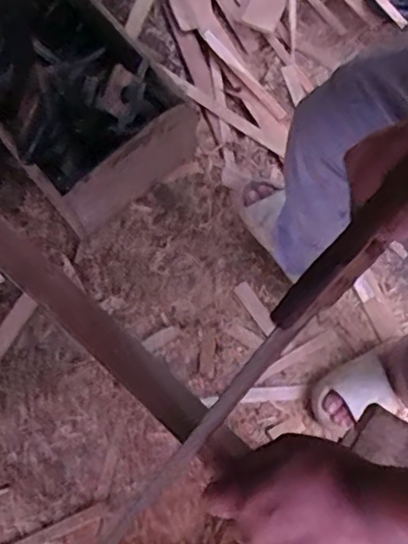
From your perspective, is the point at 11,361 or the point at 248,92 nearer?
the point at 11,361

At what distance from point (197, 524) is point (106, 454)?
214mm

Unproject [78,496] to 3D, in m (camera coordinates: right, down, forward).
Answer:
(-0.235, 0.419, 1.127)

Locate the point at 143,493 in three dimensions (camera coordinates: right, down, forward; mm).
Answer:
(-112, 413, 1125)

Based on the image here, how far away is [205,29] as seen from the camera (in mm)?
1434

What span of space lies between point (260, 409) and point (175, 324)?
24.5 centimetres

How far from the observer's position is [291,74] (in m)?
1.384

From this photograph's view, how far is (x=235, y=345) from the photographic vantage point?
123.5cm

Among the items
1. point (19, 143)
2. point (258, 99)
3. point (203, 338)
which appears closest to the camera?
point (19, 143)

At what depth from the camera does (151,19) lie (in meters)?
1.406

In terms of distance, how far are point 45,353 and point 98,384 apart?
135mm

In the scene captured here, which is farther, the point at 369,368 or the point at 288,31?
the point at 288,31

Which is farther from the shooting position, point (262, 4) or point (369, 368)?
point (262, 4)

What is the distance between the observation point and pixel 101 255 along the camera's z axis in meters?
1.289

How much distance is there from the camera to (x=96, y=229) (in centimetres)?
128.1

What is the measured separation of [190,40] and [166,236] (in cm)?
51.4

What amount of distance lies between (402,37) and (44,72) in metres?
0.817

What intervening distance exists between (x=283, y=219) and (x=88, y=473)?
61.1 cm

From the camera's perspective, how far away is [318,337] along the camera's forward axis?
1.243 m

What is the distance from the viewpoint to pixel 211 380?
1193 mm

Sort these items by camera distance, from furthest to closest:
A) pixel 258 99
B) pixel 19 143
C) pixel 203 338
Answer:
pixel 258 99, pixel 203 338, pixel 19 143

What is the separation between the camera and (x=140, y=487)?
112.9 cm

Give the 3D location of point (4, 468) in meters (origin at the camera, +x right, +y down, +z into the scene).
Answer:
(-0.383, 0.376, 1.161)
